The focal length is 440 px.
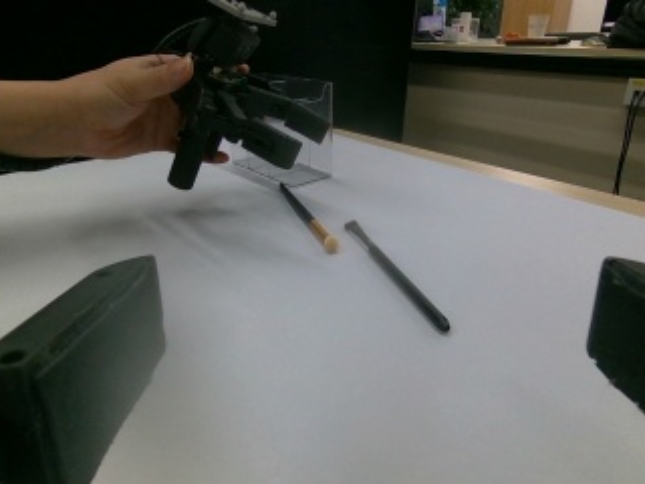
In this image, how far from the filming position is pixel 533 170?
4.891ft

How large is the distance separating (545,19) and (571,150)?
58.3cm

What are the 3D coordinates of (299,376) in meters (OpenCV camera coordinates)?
(-0.011, 0.067, 0.219)

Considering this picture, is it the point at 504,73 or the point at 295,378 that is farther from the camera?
the point at 504,73

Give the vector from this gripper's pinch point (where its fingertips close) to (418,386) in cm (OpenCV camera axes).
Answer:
(3.5, 6.1, 9.7)

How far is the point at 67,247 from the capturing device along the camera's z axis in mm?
352

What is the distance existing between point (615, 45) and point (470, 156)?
55.1cm

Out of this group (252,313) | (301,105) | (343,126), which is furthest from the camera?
(343,126)

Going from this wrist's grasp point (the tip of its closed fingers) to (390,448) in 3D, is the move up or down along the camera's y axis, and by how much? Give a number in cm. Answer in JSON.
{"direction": "down", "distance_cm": 7.7}

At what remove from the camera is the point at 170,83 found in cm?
31.4

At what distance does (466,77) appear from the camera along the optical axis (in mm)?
1547

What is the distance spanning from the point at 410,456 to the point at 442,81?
64.90 inches

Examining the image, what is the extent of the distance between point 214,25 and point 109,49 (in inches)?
21.70

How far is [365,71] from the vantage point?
121.4 cm

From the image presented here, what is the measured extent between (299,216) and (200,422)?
222 mm

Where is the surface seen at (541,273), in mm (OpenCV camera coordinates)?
(150, 21, 294)

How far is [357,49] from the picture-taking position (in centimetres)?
116.4

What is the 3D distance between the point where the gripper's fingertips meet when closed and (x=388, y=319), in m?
0.152

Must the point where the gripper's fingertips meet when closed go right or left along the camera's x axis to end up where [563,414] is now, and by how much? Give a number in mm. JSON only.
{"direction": "right", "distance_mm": 95}

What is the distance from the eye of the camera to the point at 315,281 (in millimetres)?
297

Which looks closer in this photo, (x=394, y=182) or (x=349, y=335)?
(x=349, y=335)

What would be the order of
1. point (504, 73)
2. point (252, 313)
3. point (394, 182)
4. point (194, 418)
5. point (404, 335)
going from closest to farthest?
point (194, 418), point (404, 335), point (252, 313), point (394, 182), point (504, 73)

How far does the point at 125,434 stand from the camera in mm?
192

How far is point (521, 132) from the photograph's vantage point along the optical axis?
147.3cm

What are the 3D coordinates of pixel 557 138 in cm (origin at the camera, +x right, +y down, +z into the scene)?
(76.6, -33.8, 140.1)

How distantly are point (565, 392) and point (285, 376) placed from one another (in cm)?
13.4

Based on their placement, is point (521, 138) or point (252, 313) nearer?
point (252, 313)
